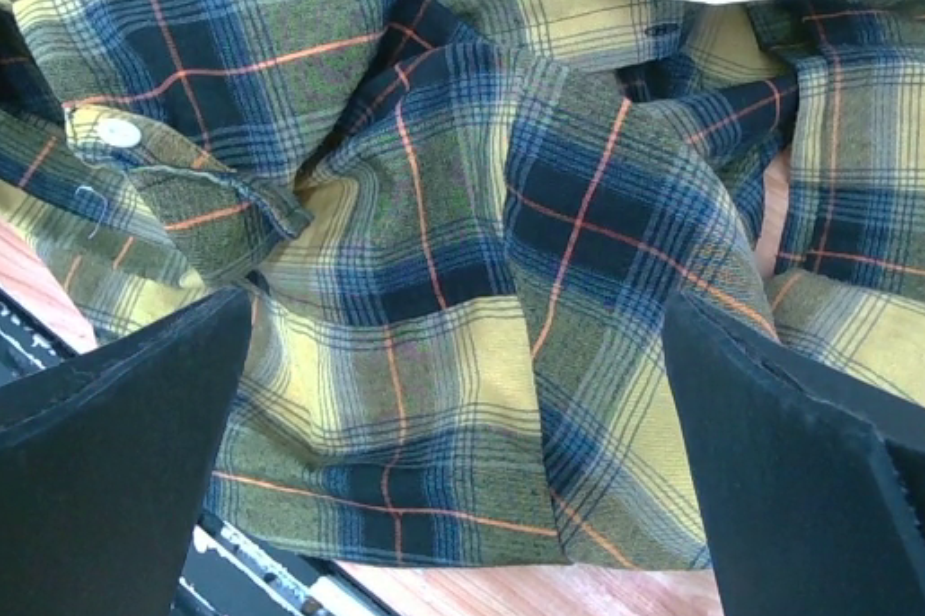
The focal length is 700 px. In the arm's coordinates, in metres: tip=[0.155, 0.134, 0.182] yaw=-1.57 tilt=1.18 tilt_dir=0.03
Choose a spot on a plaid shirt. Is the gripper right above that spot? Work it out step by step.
Plaid shirt: at (239, 74)
Going straight down, the gripper lands at: (487, 371)
Gap right in the image ≈ -0.083 m
Gap up in the image ≈ 0.095 m
Image right, in the arm's axes = (cos(yaw), sin(yaw)) = (cos(-1.57), sin(-1.57)) = (0.001, -1.000)
Image up, in the arm's axes = (-sin(yaw), cos(yaw)) = (1.000, 0.001)
Move = gap right × image right + gap up × image up = -0.083 × (0.001, -1.000) + 0.095 × (1.000, 0.001) = (0.095, 0.083) m
Target = tip + move = (0.155, 0.134) + (0.095, 0.083) = (0.250, 0.217) m
Length of the move = √(0.095² + 0.083²) = 0.126 m
Lined up (within 0.02 m)? 0.126 ≥ 0.02, so no
